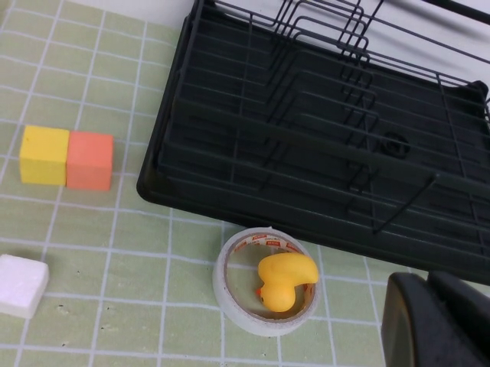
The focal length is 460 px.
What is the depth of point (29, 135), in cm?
40.2
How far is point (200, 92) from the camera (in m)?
0.533
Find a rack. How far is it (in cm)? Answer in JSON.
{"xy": [321, 146], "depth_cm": 35.5}
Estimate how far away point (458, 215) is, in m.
0.527
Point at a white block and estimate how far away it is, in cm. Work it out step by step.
Pixel: (19, 285)
Edge pixels: (14, 315), (26, 259)
Size in the image = √((26 - 14)² + (315 - 259)²) = 57 px
True size ≈ 4.2 cm
Depth = focal length × true size / size in the image = 460 × 4.2 / 57 = 33.9 cm
